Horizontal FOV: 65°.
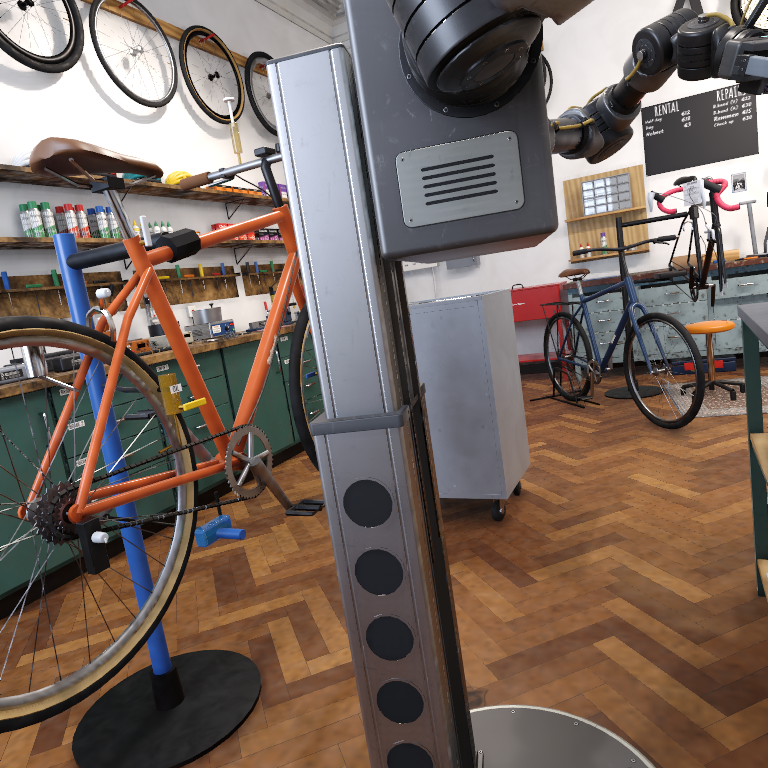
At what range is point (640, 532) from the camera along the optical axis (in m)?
2.278

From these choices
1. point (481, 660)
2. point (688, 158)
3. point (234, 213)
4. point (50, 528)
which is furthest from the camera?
point (688, 158)

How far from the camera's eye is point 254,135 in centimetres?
493.2

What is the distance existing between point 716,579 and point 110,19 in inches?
172.24

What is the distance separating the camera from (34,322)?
994 millimetres

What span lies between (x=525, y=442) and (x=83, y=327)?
2.148m

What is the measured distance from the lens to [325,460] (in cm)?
73.4

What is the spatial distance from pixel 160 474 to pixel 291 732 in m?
0.758

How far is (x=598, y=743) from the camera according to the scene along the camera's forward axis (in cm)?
100.1

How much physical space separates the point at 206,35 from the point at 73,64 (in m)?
1.330

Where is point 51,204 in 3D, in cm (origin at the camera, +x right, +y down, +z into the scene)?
(-182.0, -98.3, 327.3)

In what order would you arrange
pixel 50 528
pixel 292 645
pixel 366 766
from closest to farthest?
pixel 50 528 < pixel 366 766 < pixel 292 645

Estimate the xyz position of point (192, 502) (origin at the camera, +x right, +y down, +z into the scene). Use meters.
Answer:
(-0.411, 0.254, 1.282)

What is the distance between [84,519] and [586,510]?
2.097 metres

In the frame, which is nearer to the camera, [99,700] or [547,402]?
[99,700]

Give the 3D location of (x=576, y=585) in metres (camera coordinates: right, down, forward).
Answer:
(0.636, 0.666, 1.976)

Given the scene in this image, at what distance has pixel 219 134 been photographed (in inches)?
178.94

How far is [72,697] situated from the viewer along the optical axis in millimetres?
1010

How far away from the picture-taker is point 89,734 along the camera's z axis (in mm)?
1588

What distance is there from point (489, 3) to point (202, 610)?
2212mm

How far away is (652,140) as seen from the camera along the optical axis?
5.146 metres

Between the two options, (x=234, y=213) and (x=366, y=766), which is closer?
(x=366, y=766)

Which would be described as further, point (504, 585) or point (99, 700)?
point (504, 585)
